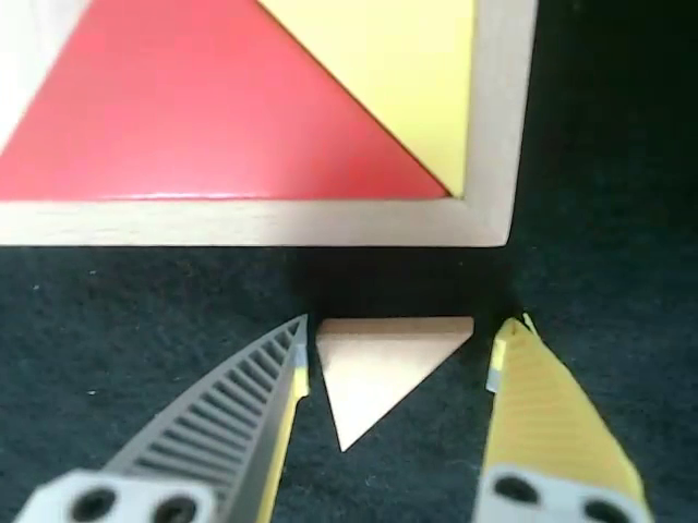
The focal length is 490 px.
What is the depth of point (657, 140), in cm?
9.2
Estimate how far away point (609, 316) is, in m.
0.107
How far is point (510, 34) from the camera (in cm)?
8.5
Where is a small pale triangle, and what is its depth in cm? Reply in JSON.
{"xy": [382, 365], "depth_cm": 11.8}
